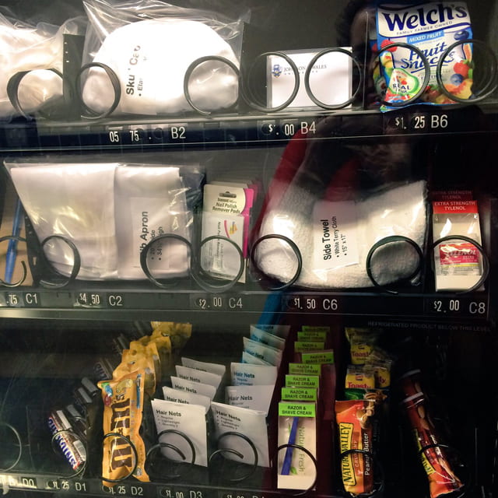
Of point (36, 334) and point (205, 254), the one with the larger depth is point (36, 334).
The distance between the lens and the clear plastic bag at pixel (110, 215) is 0.998 m.
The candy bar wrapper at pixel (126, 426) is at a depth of 1.081 m.
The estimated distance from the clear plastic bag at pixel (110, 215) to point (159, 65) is 0.198 m.
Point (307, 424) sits 1.035 m from the camera.
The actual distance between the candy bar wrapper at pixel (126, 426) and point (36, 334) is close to 0.281 m.
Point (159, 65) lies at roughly 0.974 m from the camera.
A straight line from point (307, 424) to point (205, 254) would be 0.263 m long.
